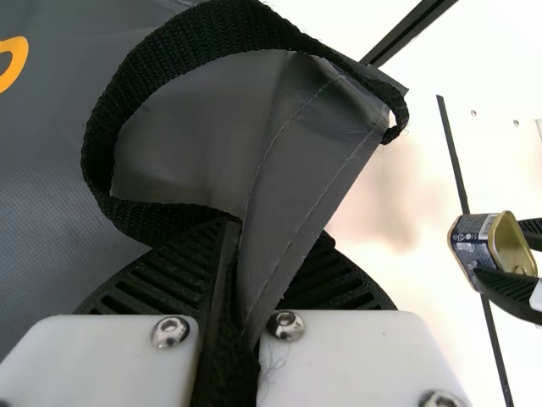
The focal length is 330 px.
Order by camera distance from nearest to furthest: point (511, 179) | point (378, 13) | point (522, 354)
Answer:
point (378, 13), point (522, 354), point (511, 179)

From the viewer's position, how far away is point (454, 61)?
0.552m

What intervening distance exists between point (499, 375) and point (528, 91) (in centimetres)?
50.2

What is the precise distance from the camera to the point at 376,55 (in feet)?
1.530

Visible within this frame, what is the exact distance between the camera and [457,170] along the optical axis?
55.3 centimetres

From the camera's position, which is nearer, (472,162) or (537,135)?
(472,162)

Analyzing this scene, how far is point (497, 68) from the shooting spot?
57.4 cm

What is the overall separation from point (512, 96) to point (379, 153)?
1.178 feet

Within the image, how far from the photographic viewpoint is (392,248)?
1.464 feet

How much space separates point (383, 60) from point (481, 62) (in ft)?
0.715

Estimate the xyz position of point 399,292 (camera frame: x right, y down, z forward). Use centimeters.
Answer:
(16.8, 12.3, 43.1)

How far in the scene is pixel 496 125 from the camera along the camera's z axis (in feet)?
2.102

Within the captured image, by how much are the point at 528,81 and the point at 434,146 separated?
239 mm

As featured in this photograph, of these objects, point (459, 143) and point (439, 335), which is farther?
point (459, 143)

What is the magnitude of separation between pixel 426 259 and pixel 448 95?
1.037 ft

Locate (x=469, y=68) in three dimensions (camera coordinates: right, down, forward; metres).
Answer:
(0.344, -0.225, 0.566)

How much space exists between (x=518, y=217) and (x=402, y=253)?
308 millimetres

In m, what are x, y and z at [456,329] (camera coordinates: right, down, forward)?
(0.258, 0.183, 0.456)

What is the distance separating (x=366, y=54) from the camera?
1.528ft

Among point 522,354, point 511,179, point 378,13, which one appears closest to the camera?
point 378,13

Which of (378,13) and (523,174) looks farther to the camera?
(523,174)

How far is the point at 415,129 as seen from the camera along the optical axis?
531mm

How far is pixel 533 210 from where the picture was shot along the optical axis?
619mm
